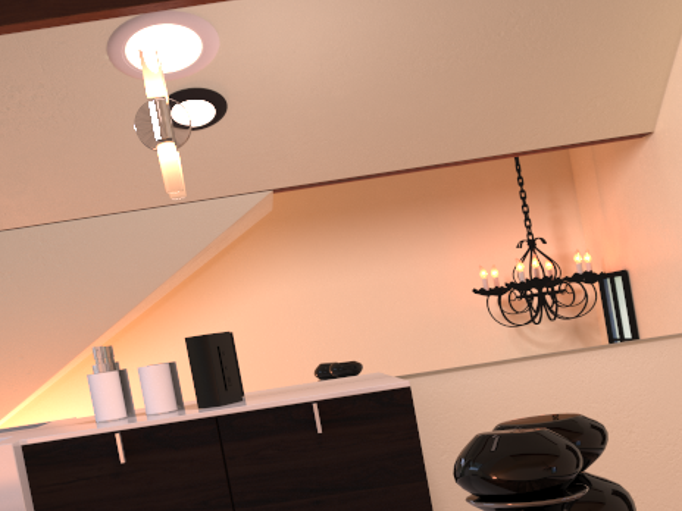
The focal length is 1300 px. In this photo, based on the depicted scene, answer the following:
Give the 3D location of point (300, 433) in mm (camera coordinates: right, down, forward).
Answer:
(-84, 372, 2696)

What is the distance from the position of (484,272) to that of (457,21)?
59 centimetres

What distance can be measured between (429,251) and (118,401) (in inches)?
31.9

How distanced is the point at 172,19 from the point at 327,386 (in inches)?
36.7

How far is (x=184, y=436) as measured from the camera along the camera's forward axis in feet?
8.80

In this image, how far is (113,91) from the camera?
10.1 ft

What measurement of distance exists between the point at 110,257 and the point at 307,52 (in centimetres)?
67

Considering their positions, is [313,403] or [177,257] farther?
[177,257]

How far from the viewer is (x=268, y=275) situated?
3.07 meters

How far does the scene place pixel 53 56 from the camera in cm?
309

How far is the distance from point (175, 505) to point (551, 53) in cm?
139

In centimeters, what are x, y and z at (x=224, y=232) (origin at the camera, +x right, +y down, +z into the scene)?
(-28, -5, 308)

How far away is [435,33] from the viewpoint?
3.15 metres

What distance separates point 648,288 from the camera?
312cm

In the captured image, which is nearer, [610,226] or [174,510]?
[174,510]

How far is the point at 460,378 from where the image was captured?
310 centimetres

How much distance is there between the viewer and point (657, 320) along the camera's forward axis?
3.12 m

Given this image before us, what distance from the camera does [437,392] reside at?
3.09 meters

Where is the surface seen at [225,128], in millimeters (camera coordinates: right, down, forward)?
(-272, -295, 3099)

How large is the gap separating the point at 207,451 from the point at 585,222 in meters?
1.08

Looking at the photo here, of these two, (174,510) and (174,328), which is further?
(174,328)
